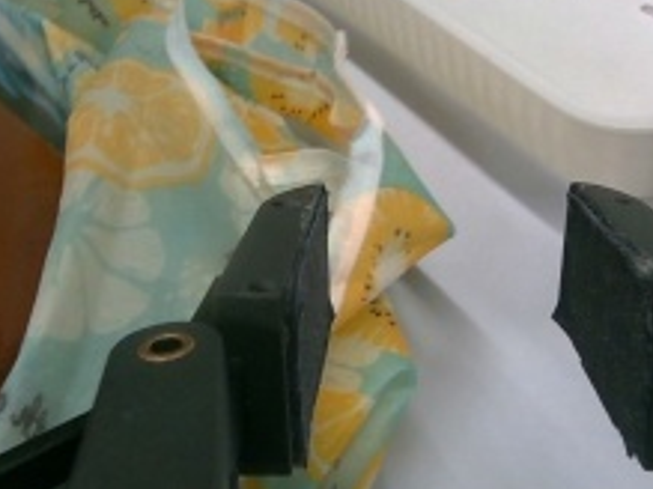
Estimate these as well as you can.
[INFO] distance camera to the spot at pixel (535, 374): 6.3 in
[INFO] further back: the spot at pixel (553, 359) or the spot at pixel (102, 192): the spot at pixel (553, 359)
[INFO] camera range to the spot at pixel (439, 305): 7.0 in
